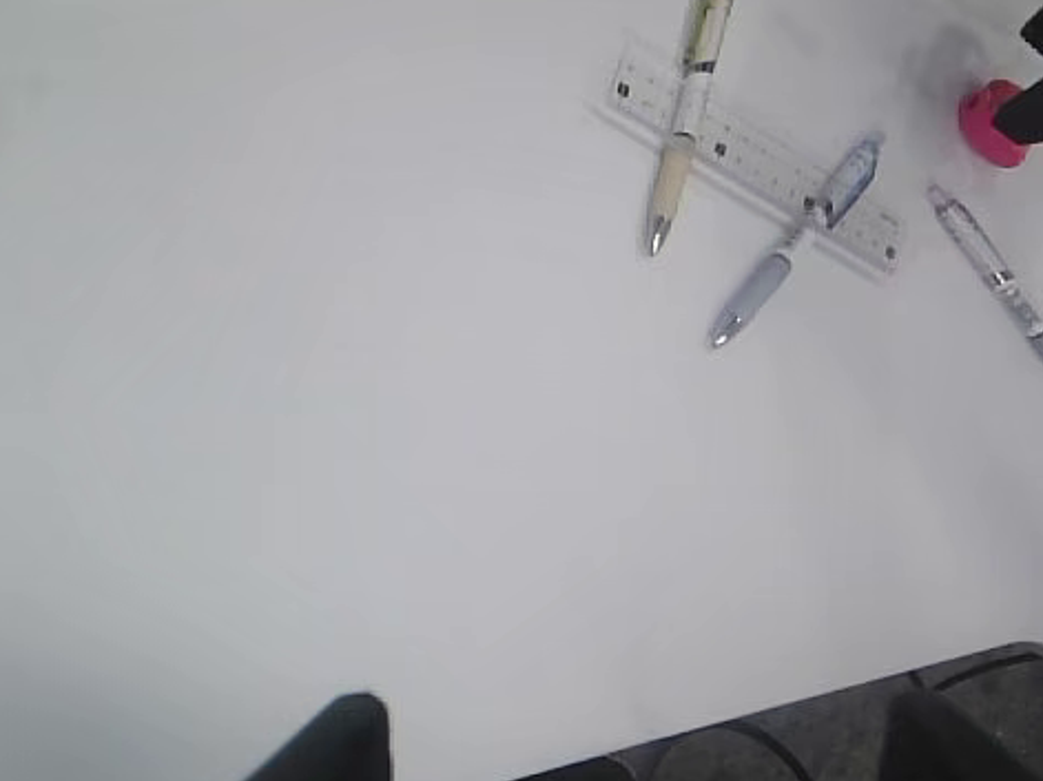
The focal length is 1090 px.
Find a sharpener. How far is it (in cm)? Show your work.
Location: (986, 116)
Edge pixels: (986, 86), (995, 165)
Span in pixels = sqrt((995 - 986)^2 + (165 - 86)^2) = 80 px
True span ≈ 4.0 cm
Depth = focal length * true span / span in pixels = 1090 * 4.0 / 80 = 54.5 cm
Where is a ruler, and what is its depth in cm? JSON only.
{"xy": [762, 167], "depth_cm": 50.6}
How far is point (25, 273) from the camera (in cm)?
35.1
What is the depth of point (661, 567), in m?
0.457
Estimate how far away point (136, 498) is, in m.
0.359
